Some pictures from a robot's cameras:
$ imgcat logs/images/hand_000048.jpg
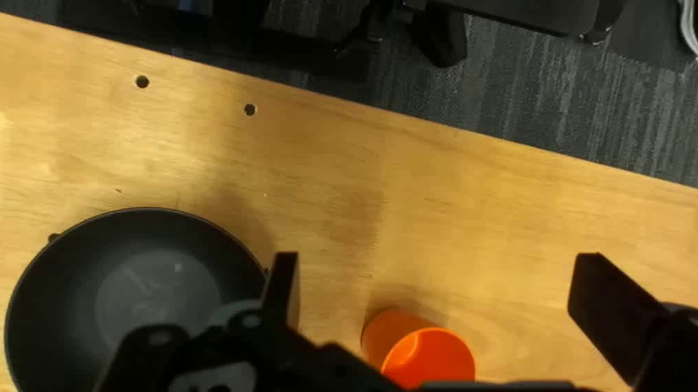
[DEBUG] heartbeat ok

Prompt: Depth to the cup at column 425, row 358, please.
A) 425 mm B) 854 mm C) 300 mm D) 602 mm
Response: A)

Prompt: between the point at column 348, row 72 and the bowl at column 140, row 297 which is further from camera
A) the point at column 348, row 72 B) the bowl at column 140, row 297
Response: A)

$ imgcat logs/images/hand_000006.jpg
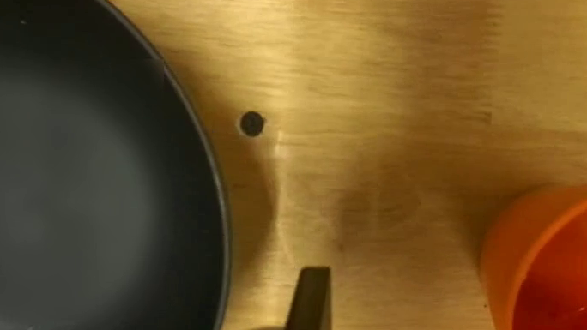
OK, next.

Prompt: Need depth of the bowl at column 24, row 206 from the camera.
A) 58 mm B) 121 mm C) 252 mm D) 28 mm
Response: C)

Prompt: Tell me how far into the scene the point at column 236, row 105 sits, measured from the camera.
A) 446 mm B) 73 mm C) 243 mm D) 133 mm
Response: C)

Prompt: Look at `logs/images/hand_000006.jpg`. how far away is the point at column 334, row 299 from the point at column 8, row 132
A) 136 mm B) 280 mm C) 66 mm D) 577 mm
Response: A)

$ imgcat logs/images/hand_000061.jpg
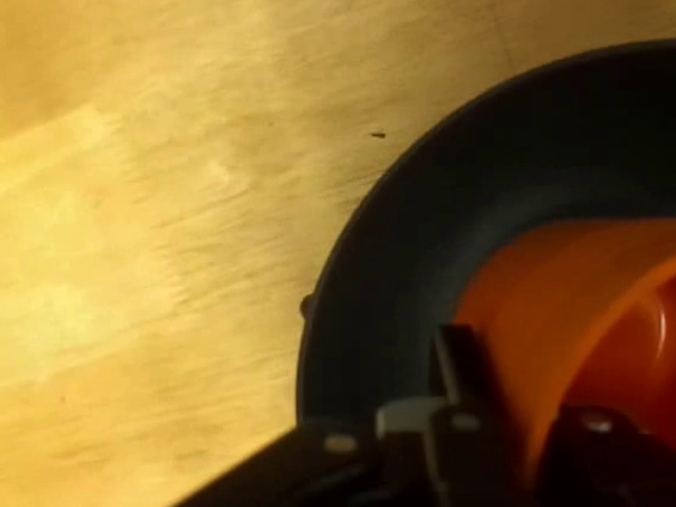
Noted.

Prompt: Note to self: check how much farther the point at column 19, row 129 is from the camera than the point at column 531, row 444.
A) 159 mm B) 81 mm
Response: A)

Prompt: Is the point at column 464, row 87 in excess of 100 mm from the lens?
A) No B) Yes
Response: B)

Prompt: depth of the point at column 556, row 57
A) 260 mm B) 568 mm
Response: A)

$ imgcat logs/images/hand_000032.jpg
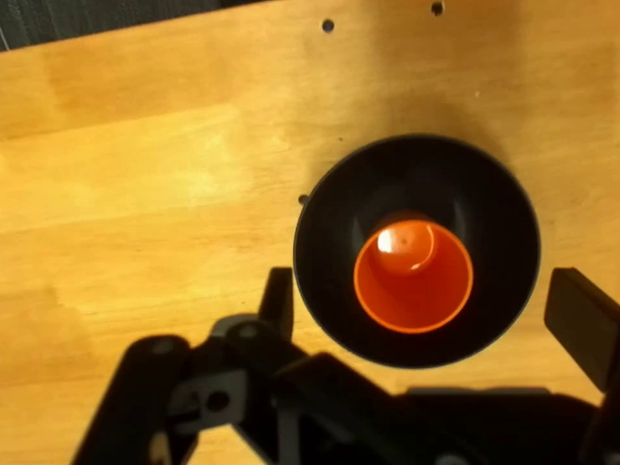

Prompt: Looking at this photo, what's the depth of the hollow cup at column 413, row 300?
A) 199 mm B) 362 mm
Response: B)

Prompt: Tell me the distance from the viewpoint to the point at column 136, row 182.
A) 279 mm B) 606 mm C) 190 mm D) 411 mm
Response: D)

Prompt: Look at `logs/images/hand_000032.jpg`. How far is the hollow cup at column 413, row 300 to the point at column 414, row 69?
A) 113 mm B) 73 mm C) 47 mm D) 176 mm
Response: D)

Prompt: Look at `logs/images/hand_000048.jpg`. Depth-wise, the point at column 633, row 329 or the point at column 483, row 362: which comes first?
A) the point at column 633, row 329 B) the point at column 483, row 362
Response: A)

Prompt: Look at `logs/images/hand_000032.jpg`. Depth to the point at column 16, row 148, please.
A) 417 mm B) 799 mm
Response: A)

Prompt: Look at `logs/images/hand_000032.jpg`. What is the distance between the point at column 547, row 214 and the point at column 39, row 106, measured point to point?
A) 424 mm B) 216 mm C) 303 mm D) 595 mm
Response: A)

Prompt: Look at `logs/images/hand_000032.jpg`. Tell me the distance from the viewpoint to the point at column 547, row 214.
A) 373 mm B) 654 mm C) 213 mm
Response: A)

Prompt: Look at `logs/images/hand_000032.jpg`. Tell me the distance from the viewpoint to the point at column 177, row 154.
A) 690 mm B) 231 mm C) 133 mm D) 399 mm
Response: D)

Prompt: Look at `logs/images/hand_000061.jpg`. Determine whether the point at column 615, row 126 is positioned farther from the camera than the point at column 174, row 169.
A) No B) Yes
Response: A)

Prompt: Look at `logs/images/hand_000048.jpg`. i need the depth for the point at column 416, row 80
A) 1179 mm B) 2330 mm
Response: A)

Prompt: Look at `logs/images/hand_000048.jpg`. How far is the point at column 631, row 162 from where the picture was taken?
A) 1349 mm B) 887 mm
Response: A)

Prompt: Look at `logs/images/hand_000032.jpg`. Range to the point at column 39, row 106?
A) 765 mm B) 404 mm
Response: B)

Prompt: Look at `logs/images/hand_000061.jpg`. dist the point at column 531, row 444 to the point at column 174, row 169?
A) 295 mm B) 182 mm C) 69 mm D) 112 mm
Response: B)

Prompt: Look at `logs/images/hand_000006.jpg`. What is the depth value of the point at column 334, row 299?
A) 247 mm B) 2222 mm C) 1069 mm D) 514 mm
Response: A)

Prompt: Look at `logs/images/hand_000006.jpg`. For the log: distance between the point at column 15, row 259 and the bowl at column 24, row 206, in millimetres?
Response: 21 mm

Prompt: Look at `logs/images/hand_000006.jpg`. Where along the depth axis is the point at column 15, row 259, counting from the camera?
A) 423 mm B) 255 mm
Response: B)

